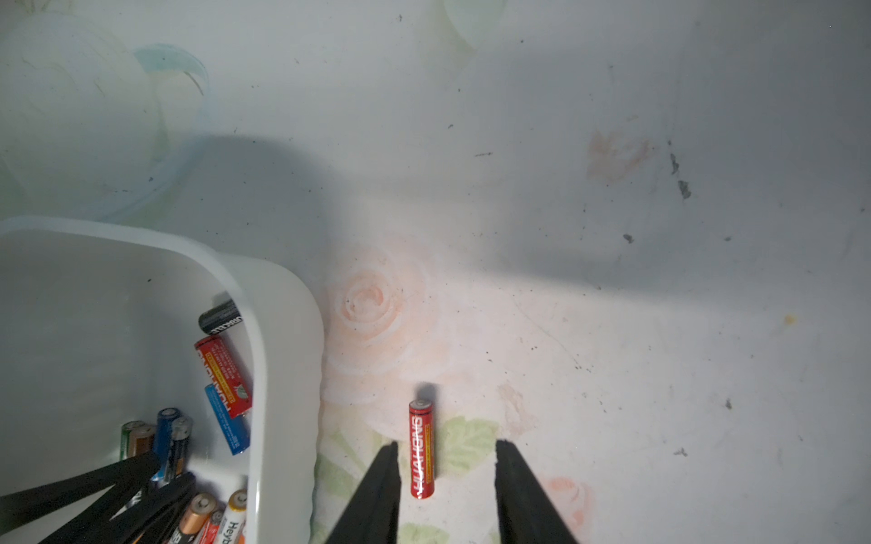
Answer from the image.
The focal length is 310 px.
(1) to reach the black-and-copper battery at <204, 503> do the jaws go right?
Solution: no
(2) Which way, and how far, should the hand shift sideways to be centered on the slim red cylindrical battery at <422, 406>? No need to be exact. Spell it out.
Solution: left nine millimetres
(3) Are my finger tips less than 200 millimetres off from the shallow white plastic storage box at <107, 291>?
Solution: no
